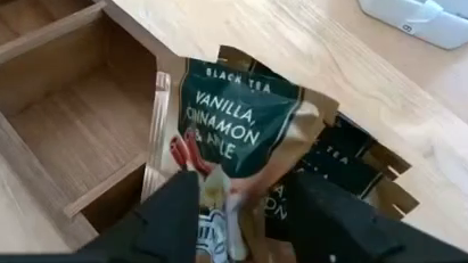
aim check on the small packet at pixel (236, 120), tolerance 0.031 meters Yep.
